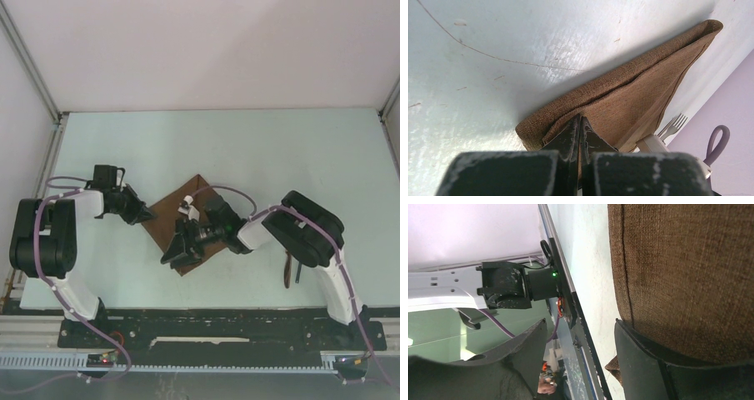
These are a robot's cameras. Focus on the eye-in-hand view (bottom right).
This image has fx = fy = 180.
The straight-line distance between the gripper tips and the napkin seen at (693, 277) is 95 millimeters.
